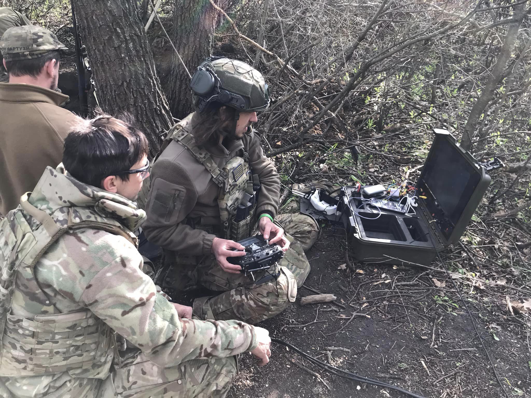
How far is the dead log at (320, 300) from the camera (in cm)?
340.2
